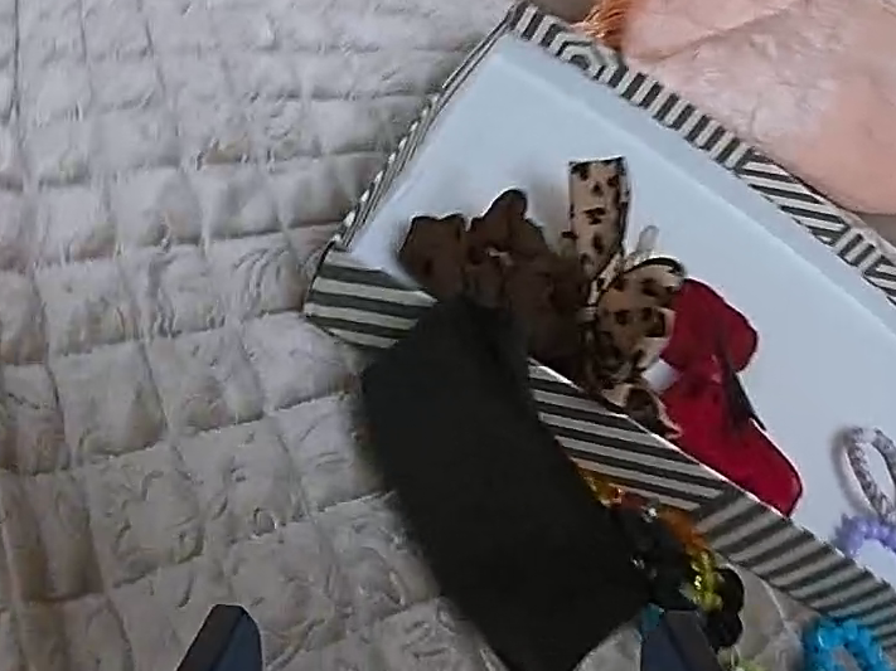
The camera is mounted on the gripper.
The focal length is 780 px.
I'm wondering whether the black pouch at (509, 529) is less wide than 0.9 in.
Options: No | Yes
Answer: No
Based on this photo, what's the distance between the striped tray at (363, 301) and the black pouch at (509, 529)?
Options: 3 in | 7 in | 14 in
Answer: 3 in
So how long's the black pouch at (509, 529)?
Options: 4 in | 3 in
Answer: 4 in
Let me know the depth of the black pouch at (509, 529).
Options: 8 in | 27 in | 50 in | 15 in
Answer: 8 in
